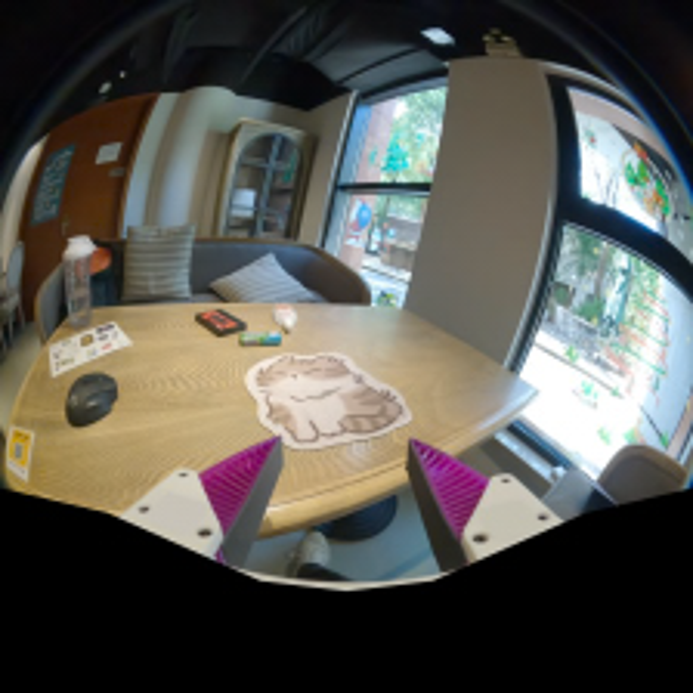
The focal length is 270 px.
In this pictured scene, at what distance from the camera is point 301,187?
2345mm

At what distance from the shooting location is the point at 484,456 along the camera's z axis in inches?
46.78

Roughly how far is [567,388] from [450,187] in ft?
3.937

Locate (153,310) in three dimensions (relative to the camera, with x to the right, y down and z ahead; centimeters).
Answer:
(-52.0, -9.2, 58.5)

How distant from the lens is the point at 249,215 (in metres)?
2.214

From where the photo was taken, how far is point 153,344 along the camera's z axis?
44.6 centimetres

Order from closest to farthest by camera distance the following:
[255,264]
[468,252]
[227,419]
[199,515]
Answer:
[199,515], [227,419], [468,252], [255,264]

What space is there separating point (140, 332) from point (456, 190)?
147.8 cm

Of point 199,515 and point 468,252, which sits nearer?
point 199,515

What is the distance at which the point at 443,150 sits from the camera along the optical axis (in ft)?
3.777

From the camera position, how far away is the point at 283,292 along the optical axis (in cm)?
143.1

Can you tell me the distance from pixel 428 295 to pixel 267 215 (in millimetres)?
1879

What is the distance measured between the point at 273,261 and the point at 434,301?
3.216 ft

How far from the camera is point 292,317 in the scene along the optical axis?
67.6 centimetres

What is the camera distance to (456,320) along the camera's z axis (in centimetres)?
131.8

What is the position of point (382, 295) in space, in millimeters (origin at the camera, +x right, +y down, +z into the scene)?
(263, -376, 2006)

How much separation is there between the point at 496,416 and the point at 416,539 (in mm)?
884

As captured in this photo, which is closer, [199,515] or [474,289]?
[199,515]

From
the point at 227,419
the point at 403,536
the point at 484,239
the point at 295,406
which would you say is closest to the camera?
the point at 227,419

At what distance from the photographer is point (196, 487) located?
87mm

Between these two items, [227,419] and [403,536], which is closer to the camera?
[227,419]

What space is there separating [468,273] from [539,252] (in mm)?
398

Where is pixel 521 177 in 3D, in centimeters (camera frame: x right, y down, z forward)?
(82.0, -78.9, 87.6)
